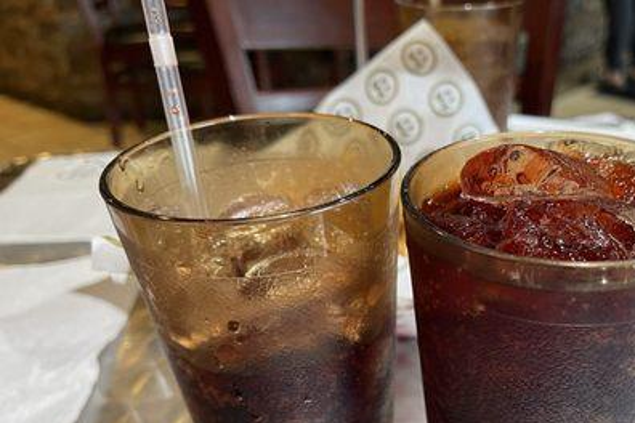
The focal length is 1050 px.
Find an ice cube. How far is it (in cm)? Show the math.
Position in the image: (526, 175)
Endpoints: (461, 173), (603, 180)
Span in pixels = √((603 − 461)² + (180 − 173)²) = 142 px
Physical span ≈ 4.3 cm
Distance = focal length × physical span ÷ span in pixels = 1050 × 4.3 ÷ 142 = 31.8 cm
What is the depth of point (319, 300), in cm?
32.2
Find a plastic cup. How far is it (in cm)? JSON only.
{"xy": [547, 388], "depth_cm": 29.5}
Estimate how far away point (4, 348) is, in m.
0.467
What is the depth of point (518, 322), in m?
0.286
